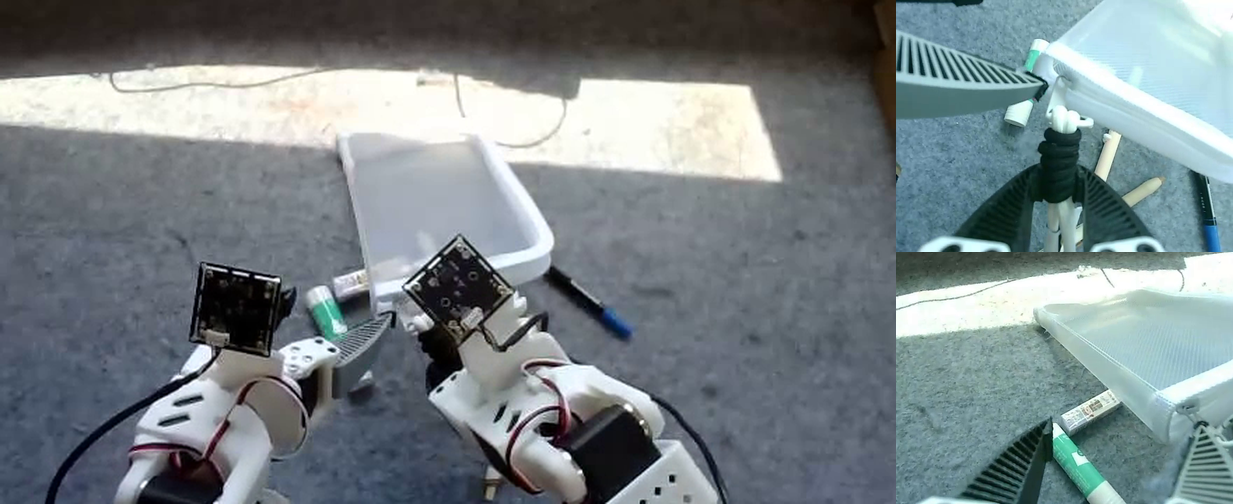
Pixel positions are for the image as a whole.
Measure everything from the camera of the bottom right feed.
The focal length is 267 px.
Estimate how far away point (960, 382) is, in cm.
26.1
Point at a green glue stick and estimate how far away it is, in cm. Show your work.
Location: (1084, 471)
Edges: (1072, 480), (1091, 464)
Size in pixels = √((1091 - 1072)² + (480 - 464)²) = 25 px
Physical size ≈ 1.9 cm
Depth = focal length · physical size / size in pixels = 267 · 1.9 / 25 = 20.3 cm
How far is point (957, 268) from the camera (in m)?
0.36
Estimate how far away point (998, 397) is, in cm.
25.0
